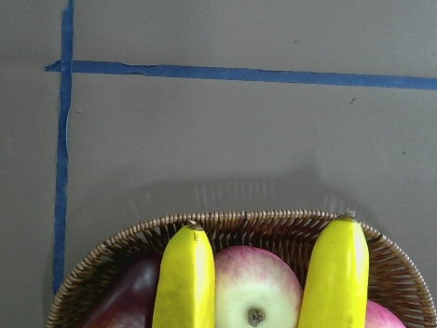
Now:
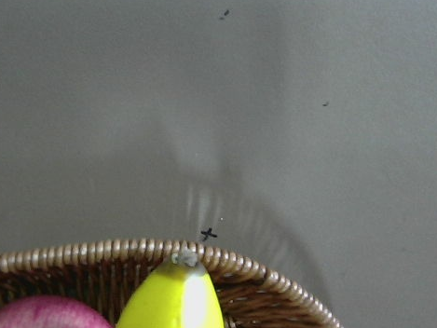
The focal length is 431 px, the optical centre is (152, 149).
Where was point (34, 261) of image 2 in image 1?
[264, 216]
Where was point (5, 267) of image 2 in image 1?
[249, 218]
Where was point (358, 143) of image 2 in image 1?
[421, 176]
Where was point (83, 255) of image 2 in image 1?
[288, 215]
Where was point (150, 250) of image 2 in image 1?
[322, 215]
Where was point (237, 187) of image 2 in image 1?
[352, 196]
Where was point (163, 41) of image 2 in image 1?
[318, 112]
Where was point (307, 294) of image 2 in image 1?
[400, 249]
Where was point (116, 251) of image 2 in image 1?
[305, 214]
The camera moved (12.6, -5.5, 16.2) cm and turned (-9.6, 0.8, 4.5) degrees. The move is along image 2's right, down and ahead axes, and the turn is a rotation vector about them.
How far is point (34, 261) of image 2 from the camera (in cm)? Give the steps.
Match in image 1: (264, 216)
Lens distortion: small
Corrected for the turn = (264, 216) rotated by (9.6, -0.8, -4.5) degrees = (259, 135)
Shift in x = 259 − 34 = 225 px
Pixels from centre = 259 − 152 = 107 px
Depth = (focal length × move right − pixels from centre × move ahead) / shift = (431 × 12.6 − 107 × 16.2) / 225 = (5430.6 − 1733.4) / 225 = 3697.2 / 225 = 16.4 cm
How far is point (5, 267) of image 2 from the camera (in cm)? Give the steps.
Match in image 1: (249, 218)
Lens distortion: small
Corrected for the turn = (249, 218) rotated by (9.6, -0.8, -4.5) degrees = (244, 138)
Shift in x = 244 − 5 = 239 px
Pixels from centre = 244 − 152 = 92 px
Depth = (focal length × move right − pixels from centre × move ahead) / shift = (431 × 12.6 − 92 × 16.2) / 239 = (5430.6 − 1490.4) / 239 = 3940.2 / 239 = 16.5 cm
